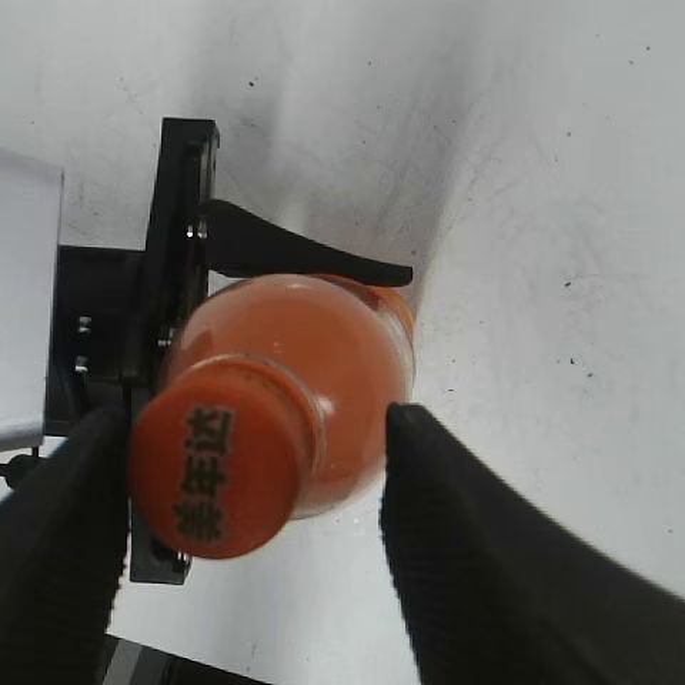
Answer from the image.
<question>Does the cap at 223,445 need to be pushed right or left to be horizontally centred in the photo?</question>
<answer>right</answer>
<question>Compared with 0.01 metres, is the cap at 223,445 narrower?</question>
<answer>no</answer>
